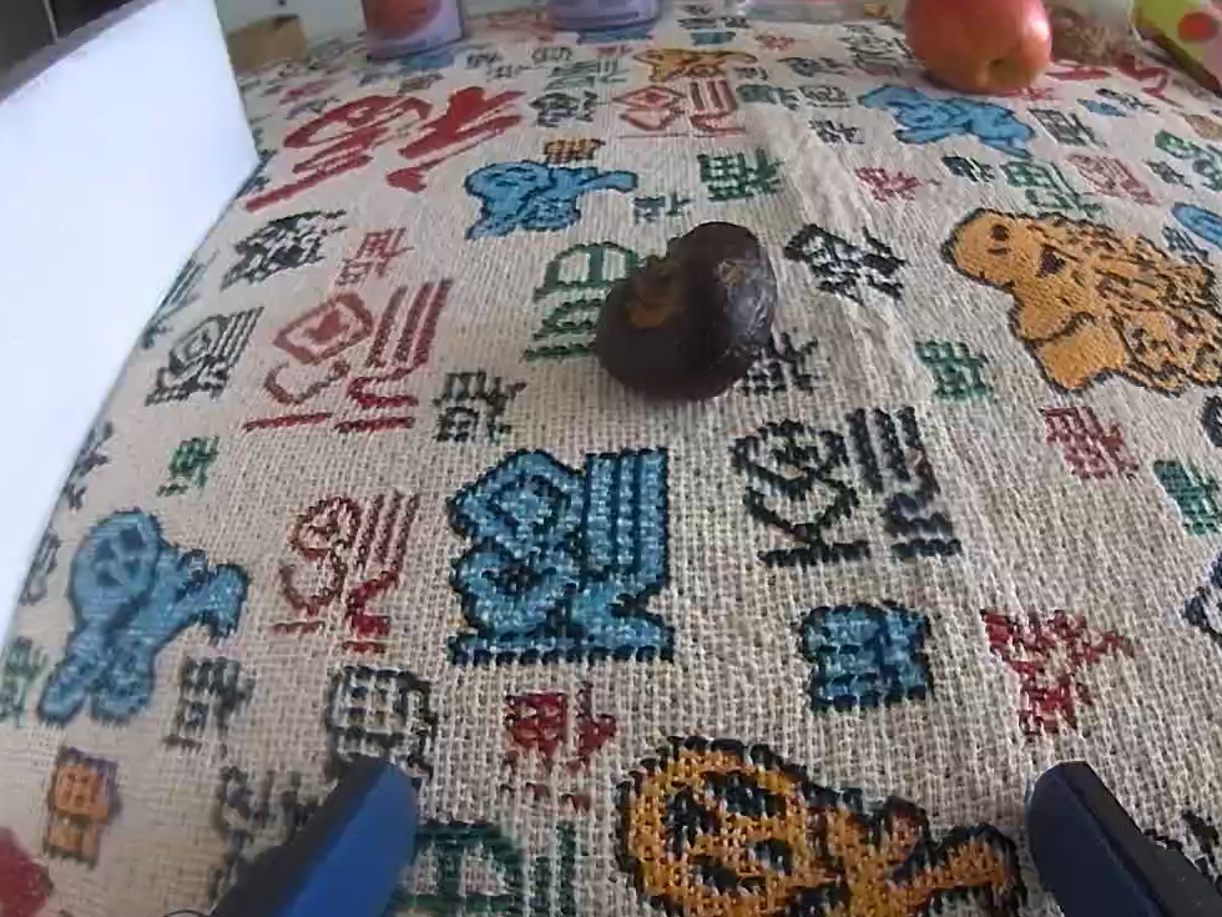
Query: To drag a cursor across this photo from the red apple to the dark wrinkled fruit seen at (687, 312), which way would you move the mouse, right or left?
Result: left
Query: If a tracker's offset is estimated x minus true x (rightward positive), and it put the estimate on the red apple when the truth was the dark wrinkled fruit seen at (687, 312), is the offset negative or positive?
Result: positive
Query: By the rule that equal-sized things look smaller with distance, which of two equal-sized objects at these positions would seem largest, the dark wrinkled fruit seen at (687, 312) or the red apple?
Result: the dark wrinkled fruit
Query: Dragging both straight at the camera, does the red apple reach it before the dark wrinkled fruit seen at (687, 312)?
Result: no
